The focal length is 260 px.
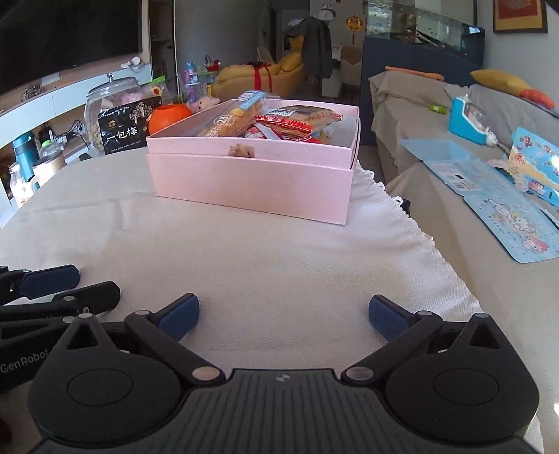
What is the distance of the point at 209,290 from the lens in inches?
6.33

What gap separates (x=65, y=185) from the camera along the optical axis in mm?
302

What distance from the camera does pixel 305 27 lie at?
4.741ft

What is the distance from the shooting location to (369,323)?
5.45 inches

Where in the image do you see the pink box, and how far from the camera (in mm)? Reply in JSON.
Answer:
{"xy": [252, 182], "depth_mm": 214}

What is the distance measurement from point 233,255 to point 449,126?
1060mm

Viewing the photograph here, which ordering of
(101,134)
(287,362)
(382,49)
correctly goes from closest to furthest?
(287,362) < (101,134) < (382,49)

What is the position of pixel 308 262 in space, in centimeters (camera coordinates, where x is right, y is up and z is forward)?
(1.8, -1.9, 18.1)

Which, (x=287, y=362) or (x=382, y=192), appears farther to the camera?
(x=382, y=192)

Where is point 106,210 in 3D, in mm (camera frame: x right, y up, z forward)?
(-195, 27, 239)

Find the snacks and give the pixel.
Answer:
(266, 122)

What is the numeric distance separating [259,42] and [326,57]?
3889 millimetres

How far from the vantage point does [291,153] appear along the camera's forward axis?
0.627 ft

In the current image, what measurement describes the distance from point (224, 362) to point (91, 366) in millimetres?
84

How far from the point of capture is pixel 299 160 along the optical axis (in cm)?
19.3

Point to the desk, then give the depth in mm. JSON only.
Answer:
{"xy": [280, 265], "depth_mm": 178}

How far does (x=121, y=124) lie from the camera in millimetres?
697

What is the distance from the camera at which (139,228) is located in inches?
8.42

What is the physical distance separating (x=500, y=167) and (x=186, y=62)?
354.1cm

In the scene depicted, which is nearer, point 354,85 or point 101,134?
point 101,134
